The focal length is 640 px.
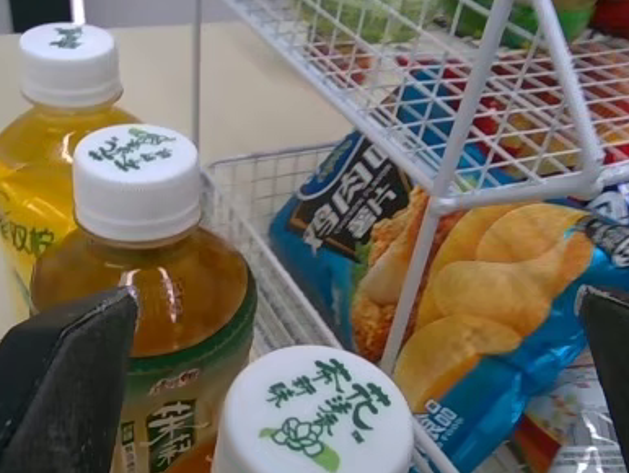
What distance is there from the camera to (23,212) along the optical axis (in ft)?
0.671

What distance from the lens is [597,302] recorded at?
9.8 cm

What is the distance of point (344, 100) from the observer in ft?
0.655

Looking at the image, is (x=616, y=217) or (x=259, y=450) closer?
(x=259, y=450)

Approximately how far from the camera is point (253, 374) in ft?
0.333

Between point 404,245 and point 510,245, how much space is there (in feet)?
0.141

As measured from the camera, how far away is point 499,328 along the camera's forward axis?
0.226 meters

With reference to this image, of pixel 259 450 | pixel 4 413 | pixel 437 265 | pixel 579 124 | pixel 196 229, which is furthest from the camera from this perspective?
pixel 437 265

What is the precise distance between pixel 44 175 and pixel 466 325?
0.152 metres

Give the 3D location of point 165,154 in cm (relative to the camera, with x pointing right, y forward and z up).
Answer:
(-3.6, 15.4, 2.0)

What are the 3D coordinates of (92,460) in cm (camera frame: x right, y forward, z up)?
(-2.9, 8.2, -2.9)

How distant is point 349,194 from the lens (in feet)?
0.950

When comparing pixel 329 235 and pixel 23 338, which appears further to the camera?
pixel 329 235

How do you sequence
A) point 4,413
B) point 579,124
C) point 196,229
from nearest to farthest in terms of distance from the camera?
1. point 4,413
2. point 579,124
3. point 196,229

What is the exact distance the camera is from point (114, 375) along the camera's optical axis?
94 millimetres

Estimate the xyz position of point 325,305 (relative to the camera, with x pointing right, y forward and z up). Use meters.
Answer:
(0.005, 0.291, -0.032)

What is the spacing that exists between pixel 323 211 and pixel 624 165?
0.165m

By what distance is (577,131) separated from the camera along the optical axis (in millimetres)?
129

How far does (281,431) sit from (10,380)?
40 mm

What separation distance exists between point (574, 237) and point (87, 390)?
0.185 metres

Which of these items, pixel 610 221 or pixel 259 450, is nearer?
pixel 259 450

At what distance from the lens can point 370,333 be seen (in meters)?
0.258
